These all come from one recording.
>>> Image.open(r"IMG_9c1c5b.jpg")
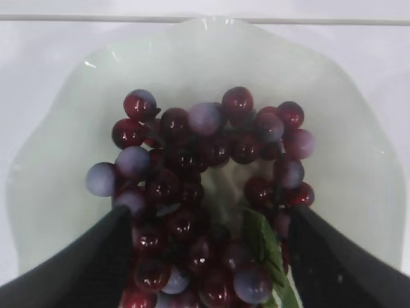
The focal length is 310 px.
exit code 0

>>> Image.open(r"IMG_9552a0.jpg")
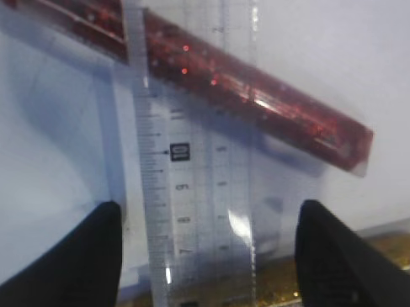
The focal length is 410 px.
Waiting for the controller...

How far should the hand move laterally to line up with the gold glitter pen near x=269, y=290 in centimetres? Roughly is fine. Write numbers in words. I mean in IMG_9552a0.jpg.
two centimetres right

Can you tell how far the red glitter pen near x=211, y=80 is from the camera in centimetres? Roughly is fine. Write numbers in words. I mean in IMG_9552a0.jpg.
ten centimetres

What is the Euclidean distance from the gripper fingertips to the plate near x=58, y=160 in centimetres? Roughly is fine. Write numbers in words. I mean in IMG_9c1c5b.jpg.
fourteen centimetres

